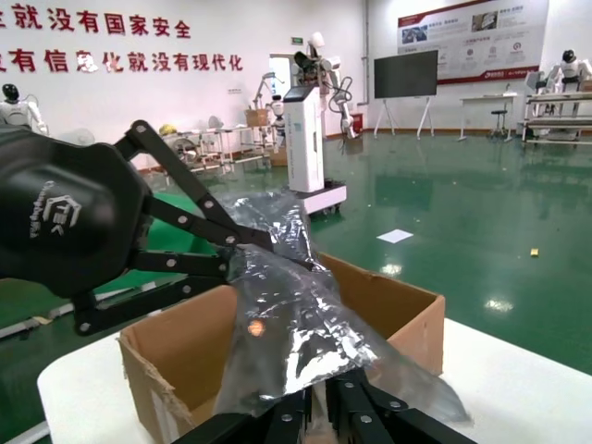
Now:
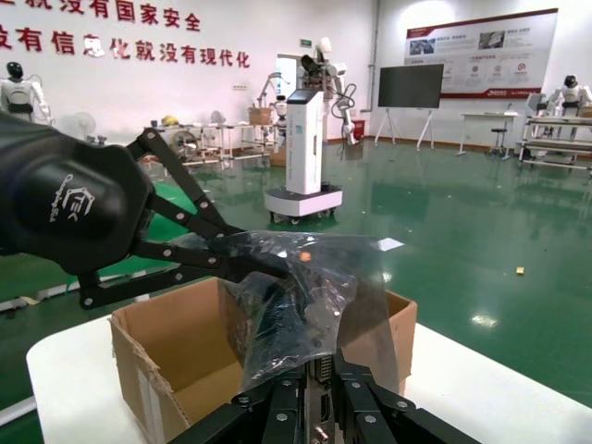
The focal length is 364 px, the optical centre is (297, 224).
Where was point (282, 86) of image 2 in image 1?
[277, 86]
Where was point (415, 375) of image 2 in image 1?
[447, 372]
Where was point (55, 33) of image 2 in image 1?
[48, 52]
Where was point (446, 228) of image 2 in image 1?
[454, 215]
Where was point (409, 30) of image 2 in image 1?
[400, 19]
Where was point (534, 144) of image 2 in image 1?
[536, 123]
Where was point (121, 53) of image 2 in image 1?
[114, 66]
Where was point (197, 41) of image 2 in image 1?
[188, 47]
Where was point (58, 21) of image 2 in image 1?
[50, 40]
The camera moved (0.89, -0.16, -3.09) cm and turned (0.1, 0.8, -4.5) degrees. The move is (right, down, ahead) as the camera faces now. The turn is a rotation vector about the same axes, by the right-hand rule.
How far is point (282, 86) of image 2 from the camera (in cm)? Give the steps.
Match in image 1: (277, 86)
Lens distortion: small
Without the rotation = (277, 86) rotated by (-0.1, -0.8, 4.5) degrees = (283, 85)
Disparity in x = 283 − 282 = 1 px, too small to triangulate
Estimated depth ≈ 575.6 cm
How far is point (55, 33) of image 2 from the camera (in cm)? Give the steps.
Match in image 1: (48, 52)
Lens distortion: small
Without the rotation = (48, 52) rotated by (-0.1, -0.8, 4.5) degrees = (55, 32)
Disparity in y = 32 − 33 = -1 px, too small to triangulate
Estimated depth ≈ 413.6 cm
